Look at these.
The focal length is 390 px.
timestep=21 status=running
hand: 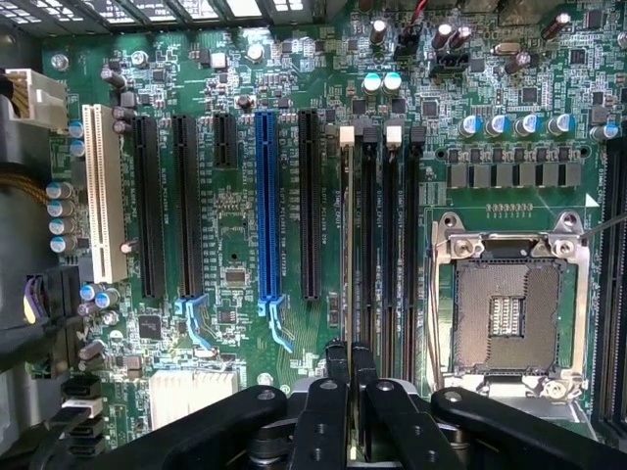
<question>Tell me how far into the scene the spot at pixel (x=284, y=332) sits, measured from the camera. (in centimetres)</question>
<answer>19.8</answer>
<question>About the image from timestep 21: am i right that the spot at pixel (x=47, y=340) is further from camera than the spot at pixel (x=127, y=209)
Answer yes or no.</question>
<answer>No</answer>
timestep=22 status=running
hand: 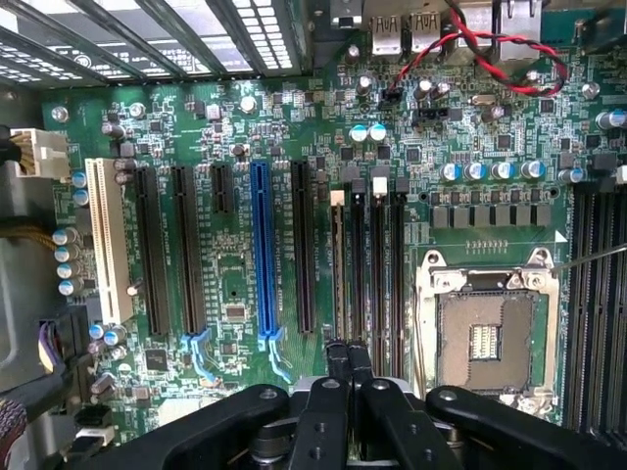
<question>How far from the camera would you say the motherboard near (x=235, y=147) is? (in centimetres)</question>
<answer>19.6</answer>
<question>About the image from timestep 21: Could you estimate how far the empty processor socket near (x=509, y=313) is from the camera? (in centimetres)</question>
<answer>18.8</answer>
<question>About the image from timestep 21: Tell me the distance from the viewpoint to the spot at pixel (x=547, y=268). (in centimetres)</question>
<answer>18.3</answer>
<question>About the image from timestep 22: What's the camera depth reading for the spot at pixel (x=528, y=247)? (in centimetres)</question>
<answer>19.9</answer>
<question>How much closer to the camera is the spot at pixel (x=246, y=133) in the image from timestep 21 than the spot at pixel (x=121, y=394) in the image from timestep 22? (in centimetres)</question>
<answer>3.1</answer>
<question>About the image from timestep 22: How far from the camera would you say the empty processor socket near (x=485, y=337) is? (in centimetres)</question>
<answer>20.6</answer>
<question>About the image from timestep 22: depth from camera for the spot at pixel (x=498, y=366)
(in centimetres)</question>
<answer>20.7</answer>
